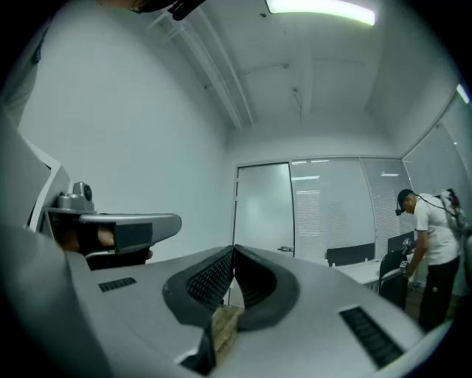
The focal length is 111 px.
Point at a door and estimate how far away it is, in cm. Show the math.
Location: (263, 210)
Endpoints: (235, 206), (293, 209)
Size in the image = sqrt((293 - 235)^2 + (209 - 206)^2) = 58 px
Real size ≈ 87.4 cm
Depth = focal length * real size / size in the image = 111 * 87.4 / 58 = 167.3 cm
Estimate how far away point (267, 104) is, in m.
1.901
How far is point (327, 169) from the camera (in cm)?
143.2
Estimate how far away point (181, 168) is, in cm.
113.8
